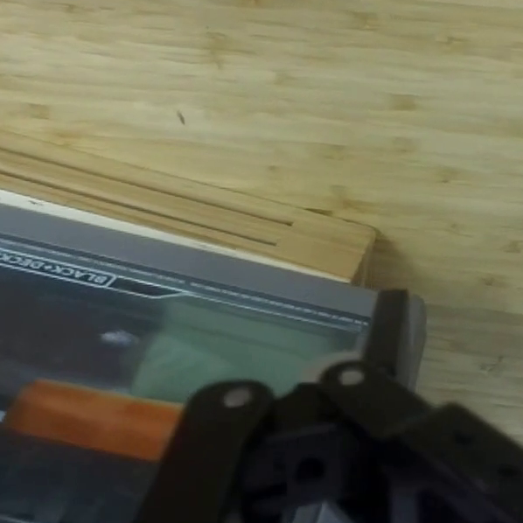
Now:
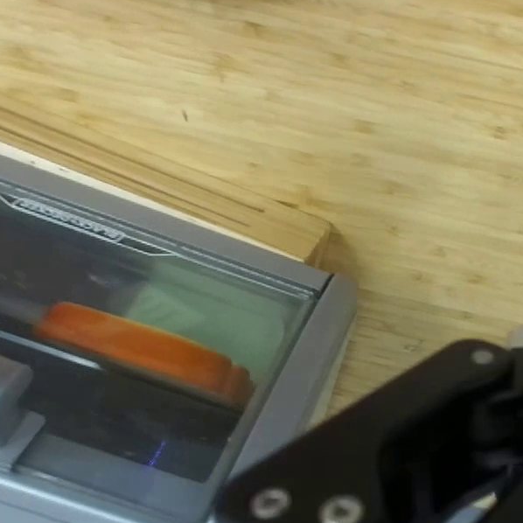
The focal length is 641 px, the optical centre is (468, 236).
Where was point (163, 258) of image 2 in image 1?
[173, 299]
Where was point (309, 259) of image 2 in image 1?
[354, 277]
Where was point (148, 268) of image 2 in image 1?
[158, 313]
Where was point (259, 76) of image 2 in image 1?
[265, 55]
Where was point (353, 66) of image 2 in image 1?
[382, 25]
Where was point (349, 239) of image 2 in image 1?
[399, 244]
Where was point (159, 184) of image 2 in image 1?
[159, 206]
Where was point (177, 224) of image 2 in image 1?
[185, 254]
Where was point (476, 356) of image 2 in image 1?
on the gripper
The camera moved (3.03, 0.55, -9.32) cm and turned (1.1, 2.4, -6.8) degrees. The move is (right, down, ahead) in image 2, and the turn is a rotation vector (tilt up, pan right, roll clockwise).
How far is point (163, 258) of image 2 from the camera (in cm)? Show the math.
In image 1: (173, 299)
Lens distortion: small
Corrected for the turn = (173, 299) rotated by (-1.1, -2.4, 6.8) degrees = (133, 275)
Disparity in x = 133 - 163 = -30 px
Pixels from centre = 133 - 468 = -335 px
Depth = (focal length * move right - pixels from centre * move ahead) / disparity = (641 * 3.03 - (-335) * (-9.32)) / (-30) = (1942.23 - 3122.2) / (-30) = -1179.97 / (-30) = 39.3 cm
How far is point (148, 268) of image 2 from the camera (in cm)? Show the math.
In image 1: (158, 313)
Lens distortion: small
Corrected for the turn = (158, 313) rotated by (-1.1, -2.4, 6.8) degrees = (116, 288)
Disparity in x = 116 - 148 = -32 px
Pixels from centre = 116 - 468 = -352 px
Depth = (focal length * move right - pixels from centre * move ahead) / disparity = (641 * 3.03 - (-352) * (-9.32)) / (-32) = (1942.23 - 3280.64) / (-32) = -1338.41 / (-32) = 41.8 cm
